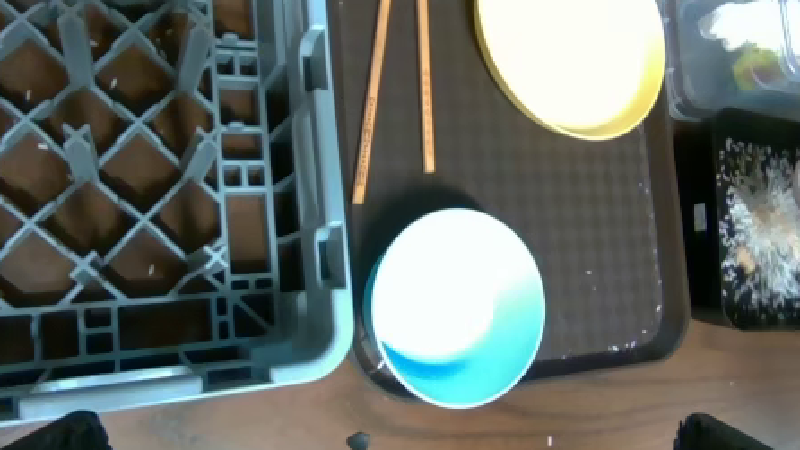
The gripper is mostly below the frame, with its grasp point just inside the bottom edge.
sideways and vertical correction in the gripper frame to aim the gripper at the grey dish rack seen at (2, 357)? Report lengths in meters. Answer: 0.188 m to the left and 0.106 m down
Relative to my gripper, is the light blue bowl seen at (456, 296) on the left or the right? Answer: right
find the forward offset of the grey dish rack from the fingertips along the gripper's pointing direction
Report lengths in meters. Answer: 0.161 m
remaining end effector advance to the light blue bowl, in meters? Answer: 0.270 m
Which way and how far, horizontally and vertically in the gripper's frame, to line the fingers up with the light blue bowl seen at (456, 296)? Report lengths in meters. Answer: 0.050 m to the right and 0.137 m down
